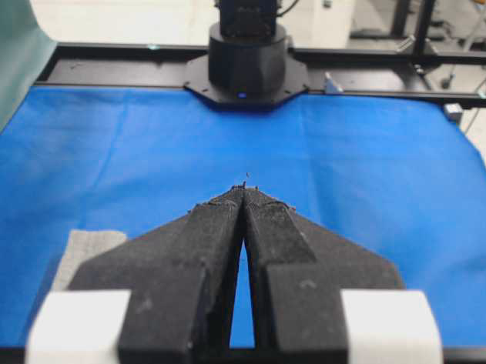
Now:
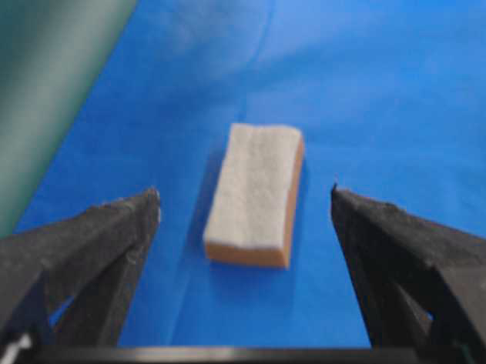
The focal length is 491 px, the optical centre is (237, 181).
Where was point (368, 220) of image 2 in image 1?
on the gripper
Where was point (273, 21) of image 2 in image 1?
[110, 159]
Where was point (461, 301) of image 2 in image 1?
on the gripper
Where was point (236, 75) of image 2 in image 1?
[77, 198]
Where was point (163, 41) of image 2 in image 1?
[16, 171]
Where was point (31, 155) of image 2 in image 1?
out of view
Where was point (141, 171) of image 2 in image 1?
out of view
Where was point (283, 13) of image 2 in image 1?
[118, 154]
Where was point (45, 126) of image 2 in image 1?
out of view
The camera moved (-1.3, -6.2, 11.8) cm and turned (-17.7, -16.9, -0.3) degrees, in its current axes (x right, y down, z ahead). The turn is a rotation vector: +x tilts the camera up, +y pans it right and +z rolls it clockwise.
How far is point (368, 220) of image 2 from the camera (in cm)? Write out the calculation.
Same point in image 1: it moves with the camera, so can't triangulate
Estimated depth ≈ 12.7 cm
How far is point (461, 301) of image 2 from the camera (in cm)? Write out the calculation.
Same point in image 1: it moves with the camera, so can't triangulate
Estimated depth ≈ 8.7 cm
